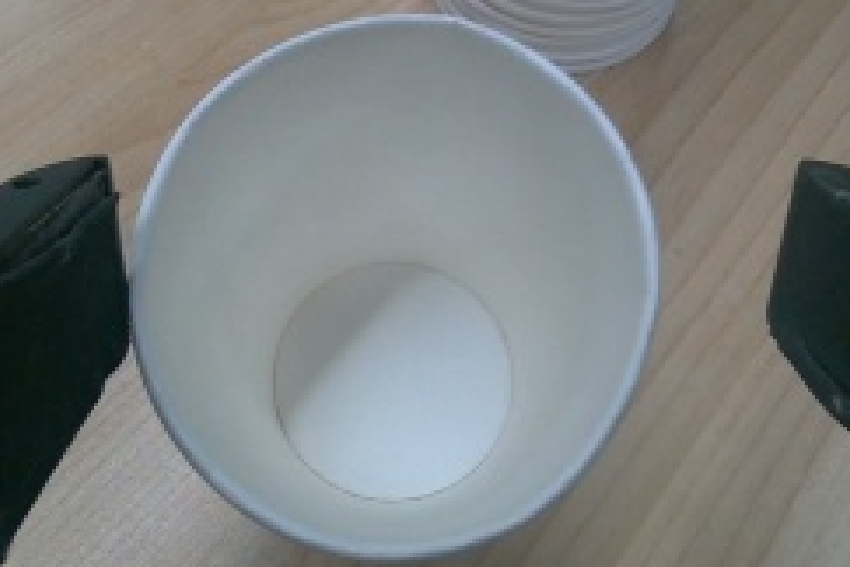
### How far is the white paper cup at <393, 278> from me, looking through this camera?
~0.183 m

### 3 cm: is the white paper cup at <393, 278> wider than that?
Yes

